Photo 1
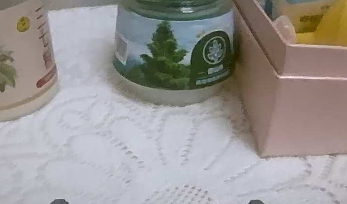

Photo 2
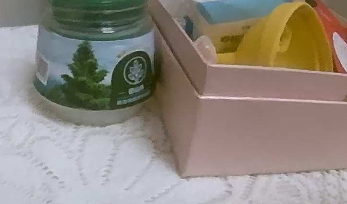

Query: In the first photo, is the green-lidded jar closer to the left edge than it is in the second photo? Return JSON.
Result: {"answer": "no"}
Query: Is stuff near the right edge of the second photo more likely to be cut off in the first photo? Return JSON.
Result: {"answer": "yes"}
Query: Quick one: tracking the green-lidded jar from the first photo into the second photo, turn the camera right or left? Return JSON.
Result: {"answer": "left"}
